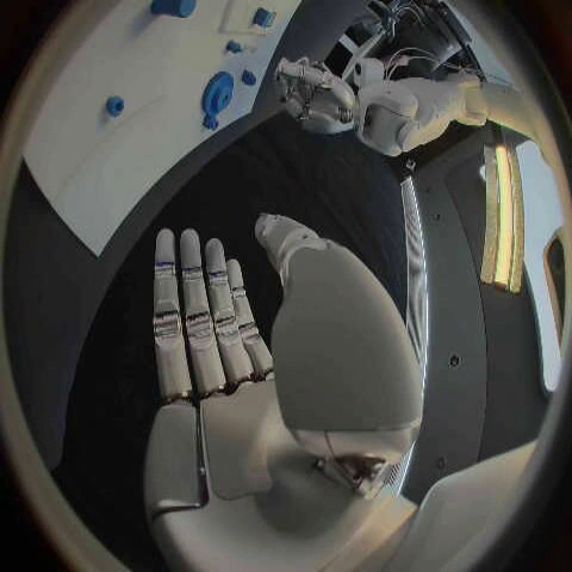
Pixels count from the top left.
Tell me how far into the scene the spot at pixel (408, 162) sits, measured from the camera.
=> 1.96m
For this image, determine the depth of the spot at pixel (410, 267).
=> 1.42m
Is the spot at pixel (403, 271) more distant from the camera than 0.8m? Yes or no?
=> yes
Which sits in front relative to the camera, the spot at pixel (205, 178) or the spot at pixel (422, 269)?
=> the spot at pixel (205, 178)
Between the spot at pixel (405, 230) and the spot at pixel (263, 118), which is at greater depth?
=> the spot at pixel (405, 230)
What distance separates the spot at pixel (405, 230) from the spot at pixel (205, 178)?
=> 2.25m
